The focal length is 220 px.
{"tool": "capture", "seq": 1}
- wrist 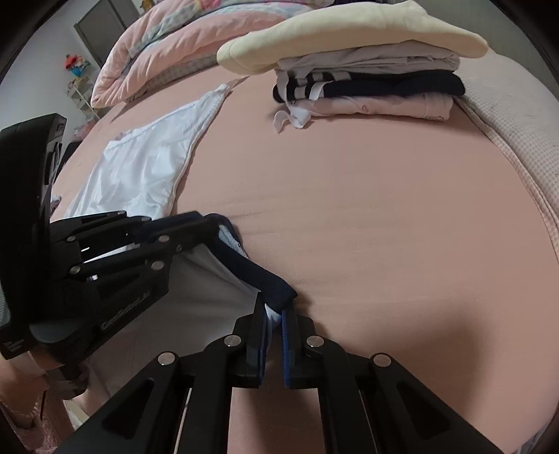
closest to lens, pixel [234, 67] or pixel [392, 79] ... pixel [392, 79]
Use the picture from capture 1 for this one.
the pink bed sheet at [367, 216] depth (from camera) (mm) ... 156
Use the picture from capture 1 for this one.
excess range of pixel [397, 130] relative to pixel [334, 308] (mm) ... 55
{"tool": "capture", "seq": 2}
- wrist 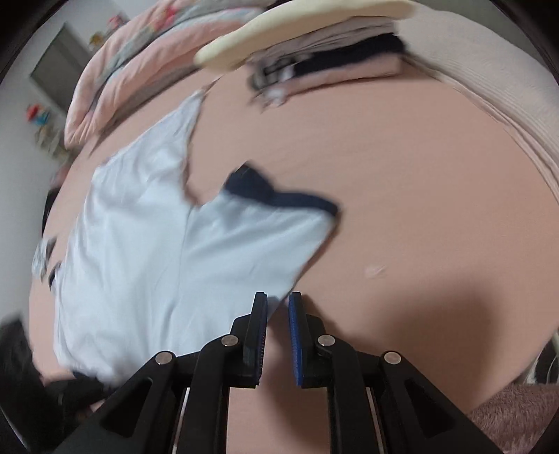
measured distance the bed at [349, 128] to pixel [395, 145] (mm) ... 53
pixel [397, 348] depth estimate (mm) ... 115
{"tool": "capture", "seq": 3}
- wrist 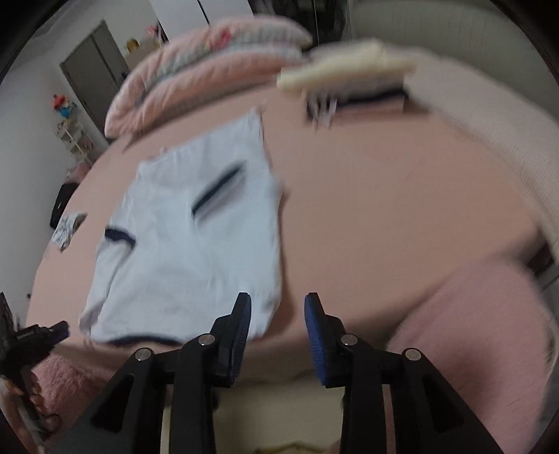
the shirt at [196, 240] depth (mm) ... 269
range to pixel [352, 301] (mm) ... 183
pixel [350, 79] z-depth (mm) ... 279
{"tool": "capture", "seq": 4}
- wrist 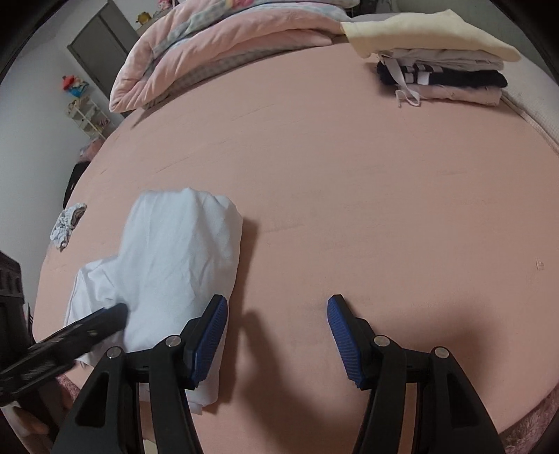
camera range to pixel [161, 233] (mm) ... 132
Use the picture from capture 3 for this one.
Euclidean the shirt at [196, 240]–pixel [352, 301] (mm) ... 203
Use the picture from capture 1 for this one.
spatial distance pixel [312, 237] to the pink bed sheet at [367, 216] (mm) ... 45
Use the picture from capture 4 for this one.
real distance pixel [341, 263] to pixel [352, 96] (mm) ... 231
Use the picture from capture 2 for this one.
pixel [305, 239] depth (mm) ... 156
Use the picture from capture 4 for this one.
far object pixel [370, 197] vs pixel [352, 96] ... pixel [352, 96]
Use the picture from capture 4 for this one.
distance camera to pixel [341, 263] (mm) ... 134
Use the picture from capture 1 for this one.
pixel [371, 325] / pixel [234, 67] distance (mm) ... 275
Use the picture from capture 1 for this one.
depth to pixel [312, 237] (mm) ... 161
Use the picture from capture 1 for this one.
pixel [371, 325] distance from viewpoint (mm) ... 123
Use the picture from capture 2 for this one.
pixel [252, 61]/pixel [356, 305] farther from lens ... pixel [252, 61]
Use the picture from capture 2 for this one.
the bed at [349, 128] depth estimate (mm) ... 187
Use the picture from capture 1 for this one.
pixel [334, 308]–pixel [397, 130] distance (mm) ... 198
